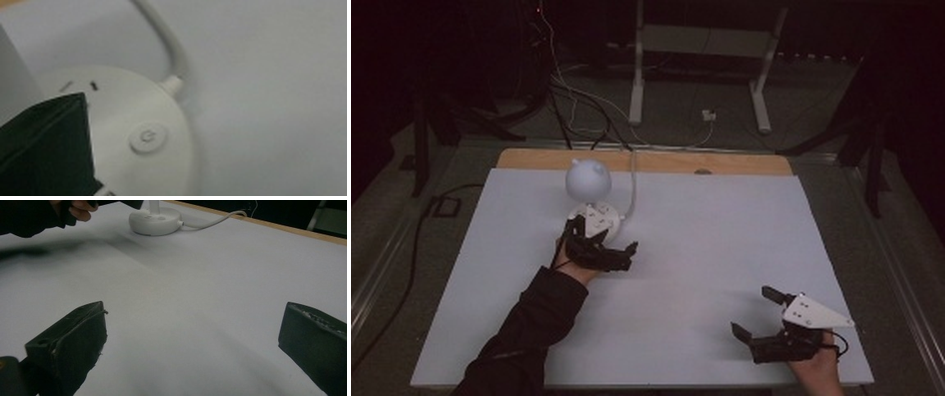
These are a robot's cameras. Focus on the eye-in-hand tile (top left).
| lens-to-round power button at x=147, y=138 distance (cm) | 16.4 |
| which nearer the spot at pixel x=298, y=28 or the spot at pixel x=247, y=145 | spot at pixel x=247, y=145 |
| further back: the spot at pixel x=189, y=137 or the spot at pixel x=53, y=190 | spot at pixel x=189, y=137 |
| distance from camera to the spot at pixel x=108, y=2 (cm) | 28.5 |
| sensor-to-spot at pixel x=63, y=113 distance (cm) | 8.5 |
| the round power button at x=147, y=138 to the spot at pixel x=108, y=2 dist (cm) | 15.4 |
